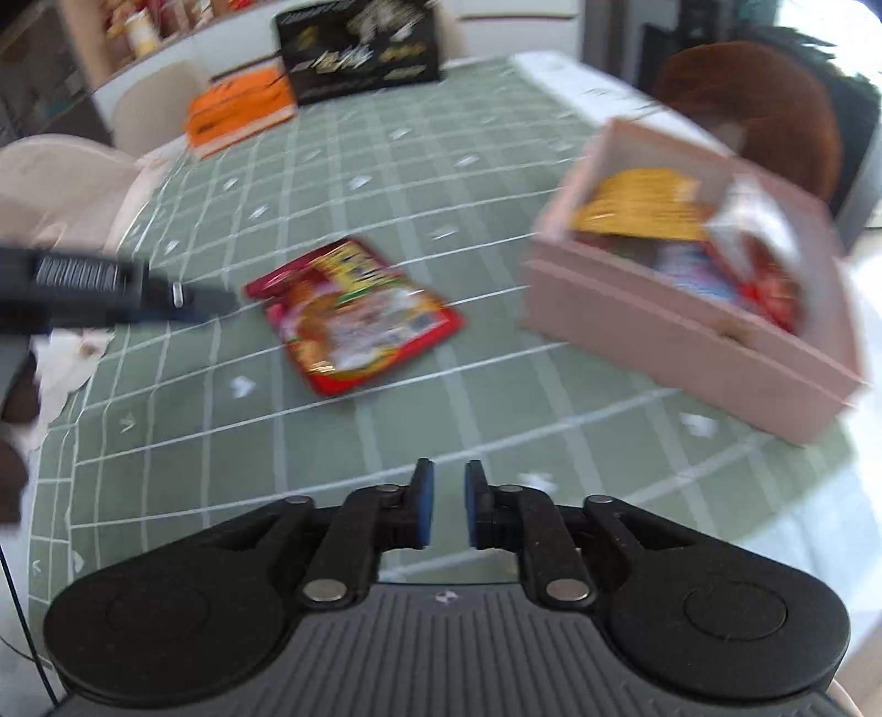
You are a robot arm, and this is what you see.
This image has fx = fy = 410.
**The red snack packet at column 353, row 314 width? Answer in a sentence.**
Side to side, the width of the red snack packet at column 353, row 314 is about 8.8cm.

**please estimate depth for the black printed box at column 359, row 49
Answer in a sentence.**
Looking through the camera, the black printed box at column 359, row 49 is about 44.5cm away.

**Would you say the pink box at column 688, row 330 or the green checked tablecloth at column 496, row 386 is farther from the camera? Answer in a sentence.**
Between the pink box at column 688, row 330 and the green checked tablecloth at column 496, row 386, the object deeper in the scene is the green checked tablecloth.

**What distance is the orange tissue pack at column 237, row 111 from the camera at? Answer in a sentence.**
In this image, the depth of the orange tissue pack at column 237, row 111 is roughly 42.2cm.

